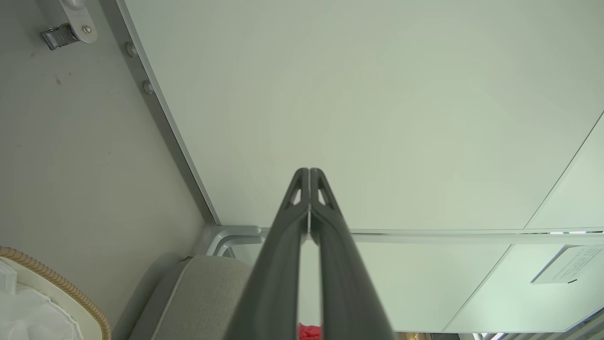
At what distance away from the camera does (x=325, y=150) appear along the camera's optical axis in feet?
2.159

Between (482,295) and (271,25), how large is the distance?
1.400 metres

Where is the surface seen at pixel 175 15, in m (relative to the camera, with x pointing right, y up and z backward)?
(-0.273, 0.320, -0.486)

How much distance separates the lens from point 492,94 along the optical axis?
0.517m

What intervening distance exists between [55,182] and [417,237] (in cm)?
102.7

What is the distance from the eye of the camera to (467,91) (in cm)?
51.9

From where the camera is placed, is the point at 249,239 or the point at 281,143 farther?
the point at 249,239

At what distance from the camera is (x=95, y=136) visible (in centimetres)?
49.2

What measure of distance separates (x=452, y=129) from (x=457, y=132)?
18 mm

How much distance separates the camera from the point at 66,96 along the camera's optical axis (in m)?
0.430

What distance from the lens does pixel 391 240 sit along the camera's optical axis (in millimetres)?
869

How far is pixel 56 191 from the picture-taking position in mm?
412

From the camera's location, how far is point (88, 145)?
0.474 metres

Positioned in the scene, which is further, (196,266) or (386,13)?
(196,266)

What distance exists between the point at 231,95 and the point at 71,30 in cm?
32.1

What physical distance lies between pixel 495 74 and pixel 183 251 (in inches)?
40.16

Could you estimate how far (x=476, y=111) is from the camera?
1.788 feet

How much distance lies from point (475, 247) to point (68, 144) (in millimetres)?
1253

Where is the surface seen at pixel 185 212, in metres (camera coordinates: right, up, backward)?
(-0.412, -0.175, -0.807)

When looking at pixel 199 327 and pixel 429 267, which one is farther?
pixel 429 267

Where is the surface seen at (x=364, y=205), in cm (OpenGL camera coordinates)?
(21.1, -14.3, -77.3)

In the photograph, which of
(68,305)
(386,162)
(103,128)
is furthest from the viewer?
(386,162)

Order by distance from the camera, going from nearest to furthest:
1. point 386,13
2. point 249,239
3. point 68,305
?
point 68,305 < point 386,13 < point 249,239
